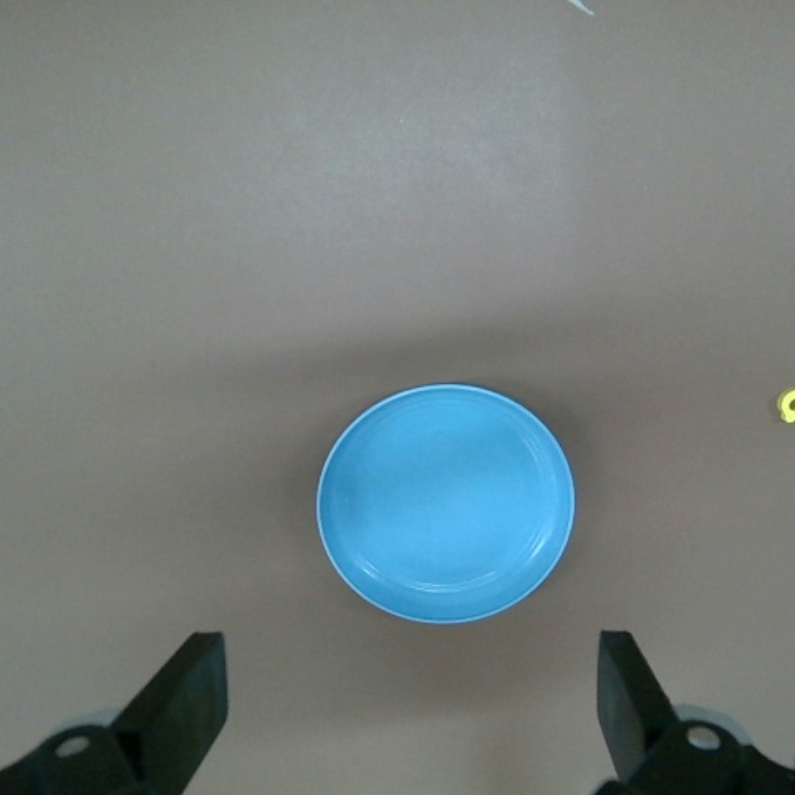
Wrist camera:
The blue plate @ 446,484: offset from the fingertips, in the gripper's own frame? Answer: Right: 0.004 metres, down: 0.032 metres, forward: 0.346 metres.
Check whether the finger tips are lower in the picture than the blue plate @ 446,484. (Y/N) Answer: Y.
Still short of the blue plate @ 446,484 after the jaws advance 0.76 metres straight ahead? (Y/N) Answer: N.
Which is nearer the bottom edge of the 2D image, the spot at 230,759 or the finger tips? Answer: The spot at 230,759.
